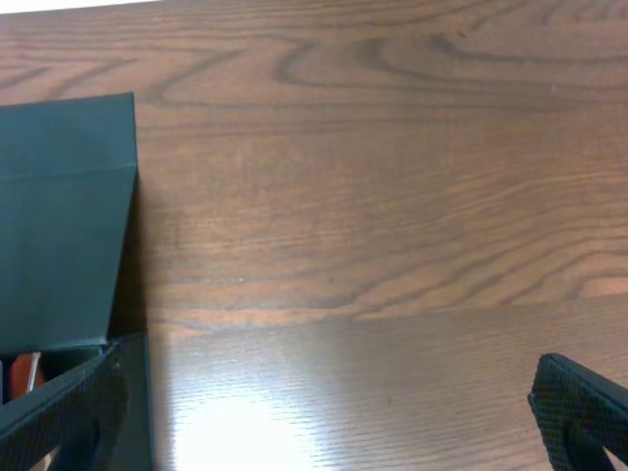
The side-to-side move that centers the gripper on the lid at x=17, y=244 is 11.3 in to the left.
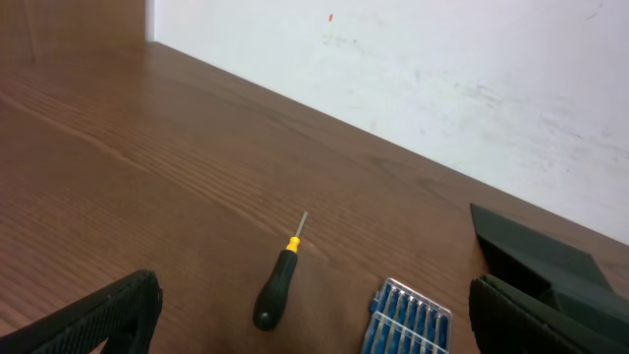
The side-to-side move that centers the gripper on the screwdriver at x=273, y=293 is 1.4 in to the left.
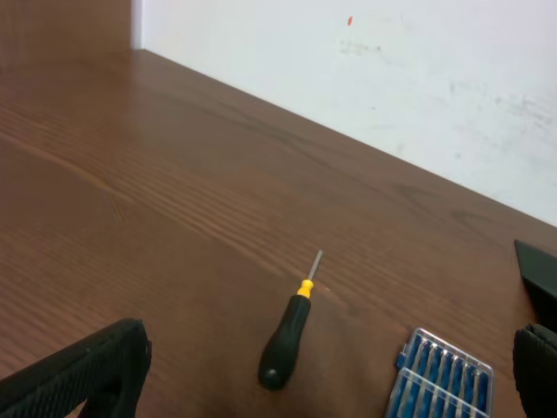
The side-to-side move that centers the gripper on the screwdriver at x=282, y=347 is 1.4 in to the left.
